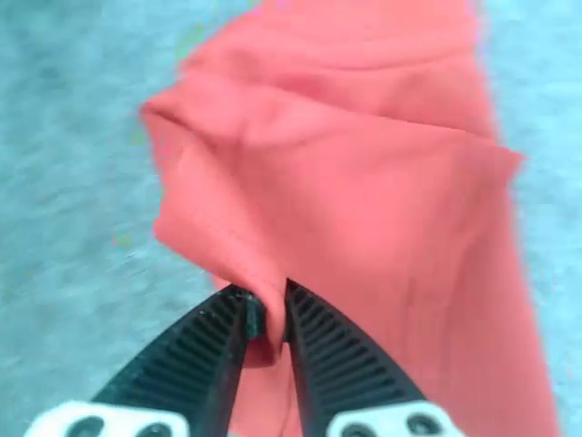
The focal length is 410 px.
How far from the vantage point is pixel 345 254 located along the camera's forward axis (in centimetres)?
15.7

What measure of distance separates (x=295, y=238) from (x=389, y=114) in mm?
58

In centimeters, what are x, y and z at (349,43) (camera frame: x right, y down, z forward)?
(1.8, -6.3, 14.6)

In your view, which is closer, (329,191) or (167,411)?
(167,411)

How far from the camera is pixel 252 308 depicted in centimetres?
11.8

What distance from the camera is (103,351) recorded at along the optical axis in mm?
163

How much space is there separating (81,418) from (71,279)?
100 mm

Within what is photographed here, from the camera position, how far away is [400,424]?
2.85 inches

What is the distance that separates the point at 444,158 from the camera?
0.159m

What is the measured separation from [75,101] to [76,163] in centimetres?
2.2

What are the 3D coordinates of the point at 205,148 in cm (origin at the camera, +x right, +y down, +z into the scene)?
(-3.3, -2.4, 14.3)

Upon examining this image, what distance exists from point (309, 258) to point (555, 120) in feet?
0.396

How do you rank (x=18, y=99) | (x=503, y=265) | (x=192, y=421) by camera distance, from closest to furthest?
(x=192, y=421), (x=18, y=99), (x=503, y=265)

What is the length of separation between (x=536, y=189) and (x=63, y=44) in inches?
7.68

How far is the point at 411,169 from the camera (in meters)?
0.158

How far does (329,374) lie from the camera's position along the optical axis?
0.294 ft

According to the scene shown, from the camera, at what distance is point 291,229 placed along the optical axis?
15.3cm

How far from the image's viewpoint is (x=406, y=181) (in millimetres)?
158

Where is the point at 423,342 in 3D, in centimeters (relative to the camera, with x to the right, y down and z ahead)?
(5.1, 5.1, 16.8)

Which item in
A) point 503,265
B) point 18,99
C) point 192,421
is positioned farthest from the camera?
point 503,265

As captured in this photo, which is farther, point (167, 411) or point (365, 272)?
point (365, 272)

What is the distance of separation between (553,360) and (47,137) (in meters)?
0.237

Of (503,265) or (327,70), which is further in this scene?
(503,265)
